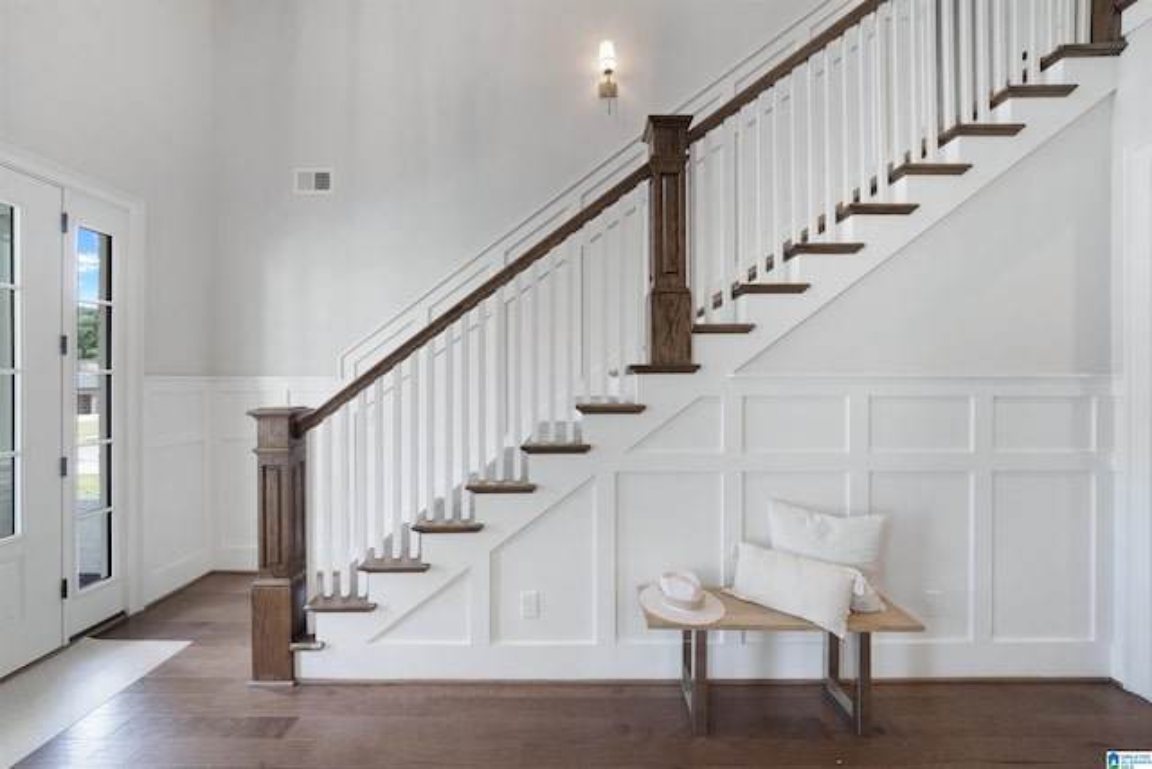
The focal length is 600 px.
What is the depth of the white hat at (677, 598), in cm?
238.7
